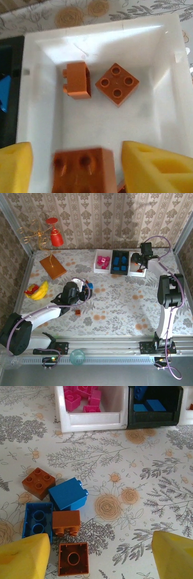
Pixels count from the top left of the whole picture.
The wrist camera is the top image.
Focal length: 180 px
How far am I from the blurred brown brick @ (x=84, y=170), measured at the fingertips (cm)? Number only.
1.0
